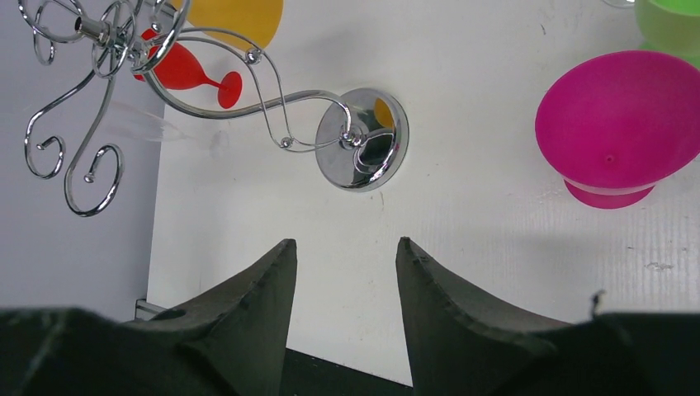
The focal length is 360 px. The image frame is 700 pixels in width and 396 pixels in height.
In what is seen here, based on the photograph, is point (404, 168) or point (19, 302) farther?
point (19, 302)

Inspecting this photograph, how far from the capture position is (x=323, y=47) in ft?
1.88

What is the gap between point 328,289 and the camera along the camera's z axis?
519mm

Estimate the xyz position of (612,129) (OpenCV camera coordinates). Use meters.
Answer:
(0.201, -0.055, 0.272)

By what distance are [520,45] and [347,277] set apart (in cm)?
35.9

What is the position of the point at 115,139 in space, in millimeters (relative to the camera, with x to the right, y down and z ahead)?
(-525, -139, 791)

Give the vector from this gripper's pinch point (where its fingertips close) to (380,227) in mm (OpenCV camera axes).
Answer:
(41, 17, 330)

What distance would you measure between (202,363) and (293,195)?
1.739ft

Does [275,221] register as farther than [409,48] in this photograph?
Yes

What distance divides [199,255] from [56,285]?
29.8 cm

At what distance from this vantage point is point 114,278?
793 mm

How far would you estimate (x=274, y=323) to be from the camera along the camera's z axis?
10.2 cm

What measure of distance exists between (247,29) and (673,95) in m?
0.35

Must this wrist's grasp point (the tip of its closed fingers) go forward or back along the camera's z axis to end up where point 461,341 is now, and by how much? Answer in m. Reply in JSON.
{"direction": "back", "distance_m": 0.085}

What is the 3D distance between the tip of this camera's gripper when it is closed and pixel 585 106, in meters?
0.21

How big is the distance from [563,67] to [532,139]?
8.0 cm

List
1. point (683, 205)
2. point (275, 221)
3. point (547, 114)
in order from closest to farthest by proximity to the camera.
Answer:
point (547, 114) < point (683, 205) < point (275, 221)

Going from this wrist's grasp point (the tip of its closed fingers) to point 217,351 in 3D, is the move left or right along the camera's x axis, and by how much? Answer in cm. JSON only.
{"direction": "left", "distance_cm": 2.1}

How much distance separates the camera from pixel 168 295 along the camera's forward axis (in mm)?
763

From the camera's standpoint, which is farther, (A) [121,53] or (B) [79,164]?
(B) [79,164]

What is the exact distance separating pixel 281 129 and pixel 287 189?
4.24 inches

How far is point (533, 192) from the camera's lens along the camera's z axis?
37.7 cm

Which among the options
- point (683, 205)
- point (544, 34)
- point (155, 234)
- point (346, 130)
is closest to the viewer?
point (683, 205)

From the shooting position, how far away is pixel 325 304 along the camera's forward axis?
1.702 ft

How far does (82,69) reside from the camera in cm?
73.8

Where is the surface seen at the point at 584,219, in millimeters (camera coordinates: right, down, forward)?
(230, 18, 349)

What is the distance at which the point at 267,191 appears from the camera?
2.016 feet
